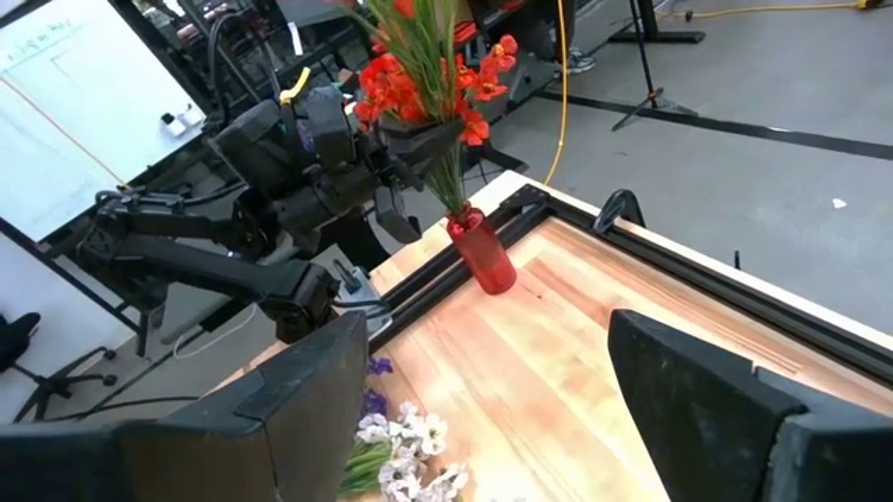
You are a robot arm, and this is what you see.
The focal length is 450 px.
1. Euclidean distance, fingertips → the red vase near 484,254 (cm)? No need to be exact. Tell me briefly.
Measured at the fingertips, my distance to the red vase near 484,254 is 44 centimeters.
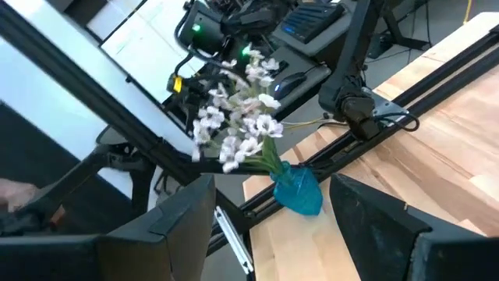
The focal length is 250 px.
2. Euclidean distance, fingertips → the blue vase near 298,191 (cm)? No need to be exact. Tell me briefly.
Measured at the fingertips, my distance to the blue vase near 298,191 is 39 centimeters.
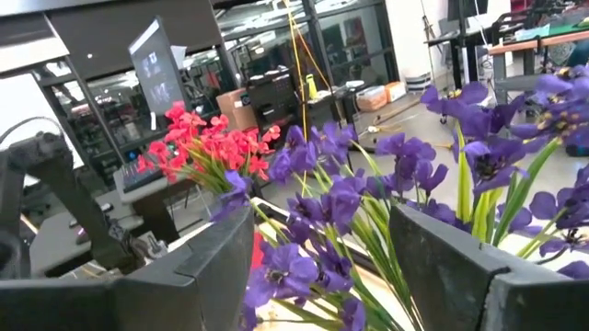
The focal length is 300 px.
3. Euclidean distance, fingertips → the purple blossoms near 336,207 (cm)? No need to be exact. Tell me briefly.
Measured at the fingertips, my distance to the purple blossoms near 336,207 is 10 centimeters.
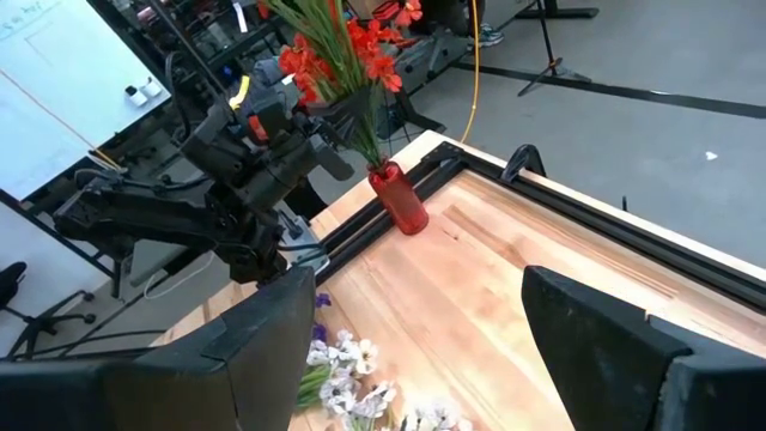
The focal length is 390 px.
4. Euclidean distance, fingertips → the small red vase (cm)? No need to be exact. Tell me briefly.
Measured at the fingertips, my distance to the small red vase is 44 centimeters.
